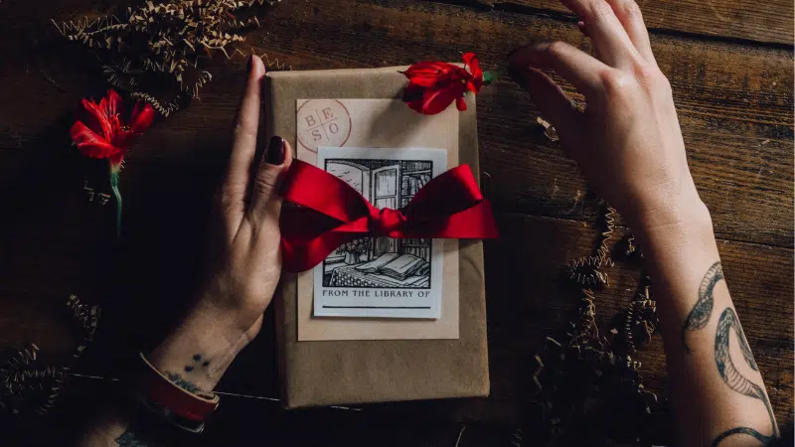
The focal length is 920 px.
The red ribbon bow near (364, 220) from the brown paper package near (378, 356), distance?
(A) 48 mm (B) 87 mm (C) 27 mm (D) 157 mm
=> (B) 87 mm
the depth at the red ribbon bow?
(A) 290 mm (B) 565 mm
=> (B) 565 mm
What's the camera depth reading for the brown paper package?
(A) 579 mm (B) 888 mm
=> (A) 579 mm
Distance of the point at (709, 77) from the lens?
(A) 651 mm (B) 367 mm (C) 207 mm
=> (A) 651 mm
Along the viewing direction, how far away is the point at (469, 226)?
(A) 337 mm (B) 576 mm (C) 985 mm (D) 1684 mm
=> (B) 576 mm
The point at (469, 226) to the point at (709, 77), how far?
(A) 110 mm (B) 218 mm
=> (B) 218 mm
